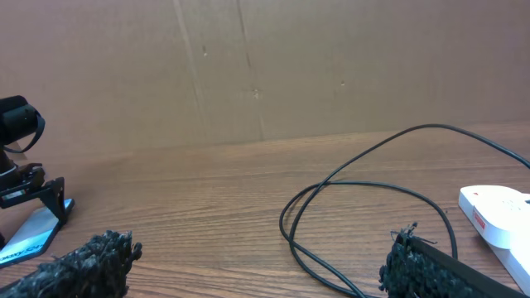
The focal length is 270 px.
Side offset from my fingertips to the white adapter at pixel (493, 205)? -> 24.5 cm right.
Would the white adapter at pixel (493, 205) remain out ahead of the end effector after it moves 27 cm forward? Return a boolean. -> False
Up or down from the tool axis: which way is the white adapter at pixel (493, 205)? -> Down.
